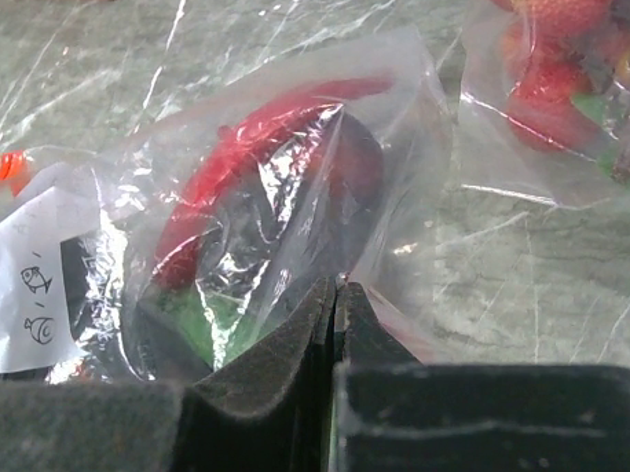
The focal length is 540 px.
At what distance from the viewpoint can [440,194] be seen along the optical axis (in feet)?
0.854

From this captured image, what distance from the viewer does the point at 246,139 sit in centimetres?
23.1

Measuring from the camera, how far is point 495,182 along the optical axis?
0.646ft

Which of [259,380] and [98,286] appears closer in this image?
[259,380]

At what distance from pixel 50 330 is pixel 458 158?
0.193 meters

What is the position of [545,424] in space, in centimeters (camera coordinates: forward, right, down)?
(3.5, 1.5, 1.2)

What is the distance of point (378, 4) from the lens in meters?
0.302

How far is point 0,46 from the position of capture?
0.458 metres

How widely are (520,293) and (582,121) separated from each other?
0.088 metres

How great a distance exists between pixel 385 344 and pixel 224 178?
0.141 meters

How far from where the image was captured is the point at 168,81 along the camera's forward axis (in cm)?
36.2

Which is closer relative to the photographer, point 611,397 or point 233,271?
point 611,397

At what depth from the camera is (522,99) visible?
182mm

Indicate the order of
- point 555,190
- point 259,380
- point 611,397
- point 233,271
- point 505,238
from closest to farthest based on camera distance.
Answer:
point 611,397 → point 259,380 → point 555,190 → point 233,271 → point 505,238

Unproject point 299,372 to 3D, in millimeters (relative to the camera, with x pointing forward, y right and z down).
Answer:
(84, -2, 21)

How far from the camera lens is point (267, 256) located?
214 millimetres

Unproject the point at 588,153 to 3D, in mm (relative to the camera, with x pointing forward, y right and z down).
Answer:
(171, 90, -27)

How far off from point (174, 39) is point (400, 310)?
24.4cm

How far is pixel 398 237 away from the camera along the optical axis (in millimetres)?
261

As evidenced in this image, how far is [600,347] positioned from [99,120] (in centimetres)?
33.8

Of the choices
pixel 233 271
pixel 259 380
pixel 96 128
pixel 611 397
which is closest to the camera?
pixel 611 397

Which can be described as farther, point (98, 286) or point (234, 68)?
point (234, 68)

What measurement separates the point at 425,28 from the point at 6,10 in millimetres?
373
